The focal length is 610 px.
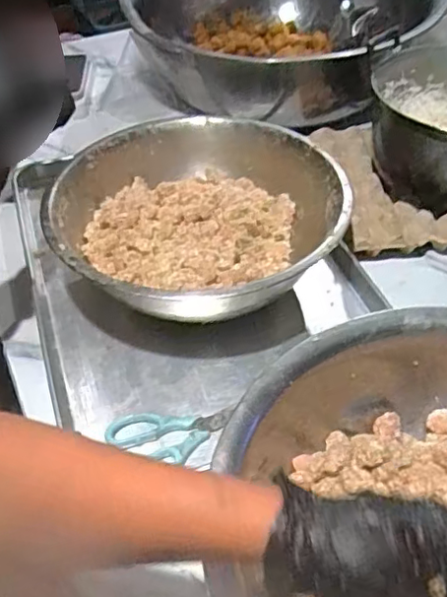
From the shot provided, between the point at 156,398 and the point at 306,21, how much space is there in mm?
953

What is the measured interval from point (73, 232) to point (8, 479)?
473 mm

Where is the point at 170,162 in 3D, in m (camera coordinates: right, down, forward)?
(-0.072, -0.189, 0.855)

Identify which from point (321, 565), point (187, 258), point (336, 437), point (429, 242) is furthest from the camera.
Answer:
point (429, 242)

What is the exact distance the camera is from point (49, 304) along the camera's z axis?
2.551 feet

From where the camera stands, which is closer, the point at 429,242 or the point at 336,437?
the point at 336,437

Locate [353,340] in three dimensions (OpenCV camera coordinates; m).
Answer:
(0.123, 0.040, 0.565)

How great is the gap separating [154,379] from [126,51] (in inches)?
36.09

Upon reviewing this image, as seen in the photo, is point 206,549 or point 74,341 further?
point 74,341

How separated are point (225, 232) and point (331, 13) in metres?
0.758

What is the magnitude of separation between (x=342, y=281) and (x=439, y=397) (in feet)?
0.727

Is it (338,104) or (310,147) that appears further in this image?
(338,104)

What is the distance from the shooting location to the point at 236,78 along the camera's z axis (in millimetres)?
957

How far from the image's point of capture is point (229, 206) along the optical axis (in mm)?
762

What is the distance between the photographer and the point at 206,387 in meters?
0.677

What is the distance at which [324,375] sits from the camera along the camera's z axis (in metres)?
0.568

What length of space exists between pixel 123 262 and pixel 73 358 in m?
0.128

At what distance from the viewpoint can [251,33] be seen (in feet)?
4.067

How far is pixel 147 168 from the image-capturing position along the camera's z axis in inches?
33.49

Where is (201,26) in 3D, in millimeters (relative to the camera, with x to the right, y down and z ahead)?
(-44, -557, 1266)

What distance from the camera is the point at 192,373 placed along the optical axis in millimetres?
690

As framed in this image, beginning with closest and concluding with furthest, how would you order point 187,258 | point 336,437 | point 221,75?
point 336,437 → point 187,258 → point 221,75

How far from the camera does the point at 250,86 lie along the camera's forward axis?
97.1 centimetres
